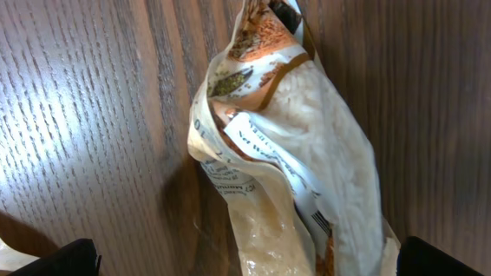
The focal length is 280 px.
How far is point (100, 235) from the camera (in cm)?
13.5
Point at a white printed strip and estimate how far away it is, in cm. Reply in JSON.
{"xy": [250, 139], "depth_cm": 7.0}
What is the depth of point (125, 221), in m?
0.13
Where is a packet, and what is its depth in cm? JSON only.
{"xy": [278, 144], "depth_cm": 6.9}
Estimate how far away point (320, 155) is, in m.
0.07
